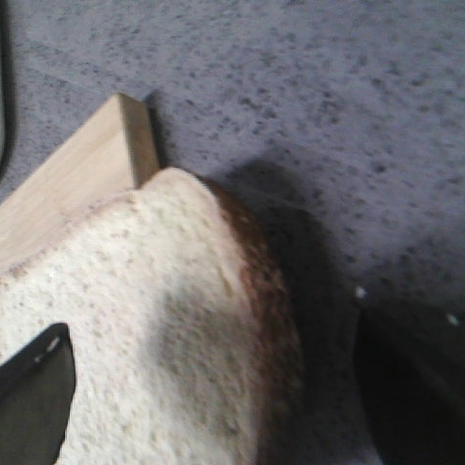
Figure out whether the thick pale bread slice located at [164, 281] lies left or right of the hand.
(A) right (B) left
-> B
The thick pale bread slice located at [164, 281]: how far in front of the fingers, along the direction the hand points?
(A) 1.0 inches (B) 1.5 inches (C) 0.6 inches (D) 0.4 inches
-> A
